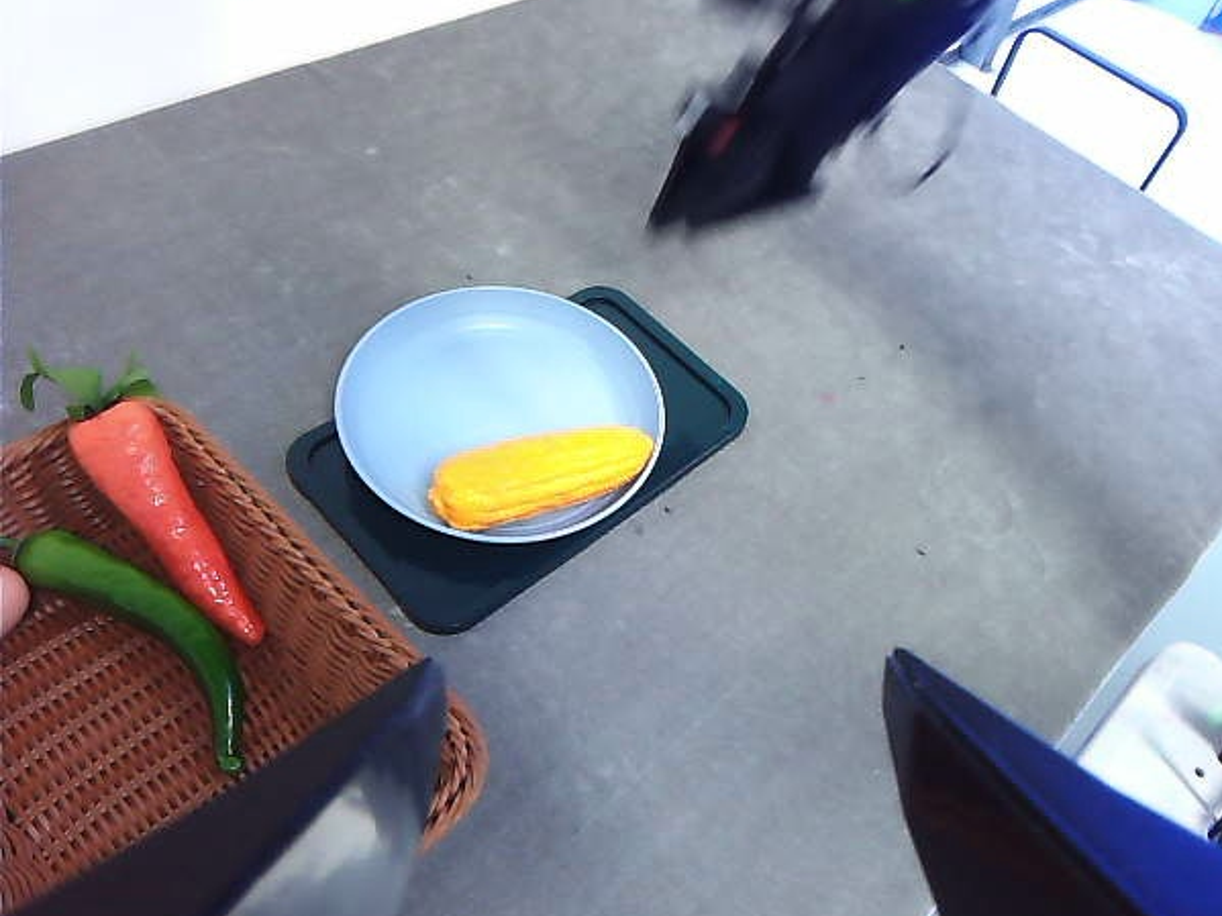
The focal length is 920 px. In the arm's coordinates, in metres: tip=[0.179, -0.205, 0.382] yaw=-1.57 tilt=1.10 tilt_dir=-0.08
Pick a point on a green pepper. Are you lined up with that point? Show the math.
Green pepper: at (143, 611)
Spot straight below the gripper: below the picture
Gap right in the picture ≈ -0.216 m
Gap up in the picture ≈ 0.189 m
Picture right, in the arm's axes = (cos(yaw), sin(yaw)) = (cos(-1.57), sin(-1.57)) = (0.001, -1.000)
Picture up, in the arm's axes = (-sin(yaw), cos(yaw)) = (1.000, 0.001)
Move = gap right × picture right + gap up × picture up = -0.216 × (0.001, -1.000) + 0.189 × (1.000, 0.001) = (0.189, 0.216) m
New position = tip + move = (0.179, -0.205) + (0.189, 0.216) = (0.368, 0.011) m
Length of the move = √(0.189² + 0.216²) = 0.287 m
Lined up (within 0.02 m)? 0.287 ≥ 0.02, so no
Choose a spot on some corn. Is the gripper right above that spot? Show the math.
Corn: at (541, 476)
Spot straight below the gripper: below the picture
Gap right in the picture ≈ -0.033 m
Gap up in the picture ≈ 0.296 m
Picture right, in the arm's axes = (cos(yaw), sin(yaw)) = (cos(-1.57), sin(-1.57)) = (0.001, -1.000)
Picture up, in the arm's axes = (-sin(yaw), cos(yaw)) = (1.000, 0.001)
Move = gap right × picture right + gap up × picture up = -0.033 × (0.001, -1.000) + 0.296 × (1.000, 0.001) = (0.296, 0.033) m
New position = tip + move = (0.179, -0.205) + (0.296, 0.033) = (0.475, -0.172) m
Length of the move = √(0.296² + 0.033²) = 0.298 m
Lined up (within 0.02 m)? 0.298 ≥ 0.02, so no
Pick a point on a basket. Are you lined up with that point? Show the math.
Basket: at (62, 725)
Spot straight below the gripper: below the picture
Gap right in the picture ≈ -0.246 m
Gap up in the picture ≈ 0.143 m
Picture right, in the arm's axes = (cos(yaw), sin(yaw)) = (cos(-1.57), sin(-1.57)) = (0.001, -1.000)
Picture up, in the arm's axes = (-sin(yaw), cos(yaw)) = (1.000, 0.001)
Move = gap right × picture right + gap up × picture up = -0.246 × (0.001, -1.000) + 0.143 × (1.000, 0.001) = (0.143, 0.246) m
New position = tip + move = (0.179, -0.205) + (0.143, 0.246) = (0.322, 0.041) m
Length of the move = √(0.143² + 0.246²) = 0.285 m
Lined up (within 0.02 m)? 0.285 ≥ 0.02, so no
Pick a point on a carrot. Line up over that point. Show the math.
Carrot: at (166, 506)
Spot straight below the gripper: below the picture
Gap right in the picture ≈ -0.216 m
Gap up in the picture ≈ 0.237 m
Picture right, in the arm's axes = (cos(yaw), sin(yaw)) = (cos(-1.57), sin(-1.57)) = (0.001, -1.000)
Picture up, in the arm's axes = (-sin(yaw), cos(yaw)) = (1.000, 0.001)
Move = gap right × picture right + gap up × picture up = -0.216 × (0.001, -1.000) + 0.237 × (1.000, 0.001) = (0.237, 0.216) m
New position = tip + move = (0.179, -0.205) + (0.237, 0.216) = (0.416, 0.011) m
Length of the move = √(0.237² + 0.216²) = 0.321 m
Already lined up (within 0.02 m)? 0.321 ≥ 0.02, so no
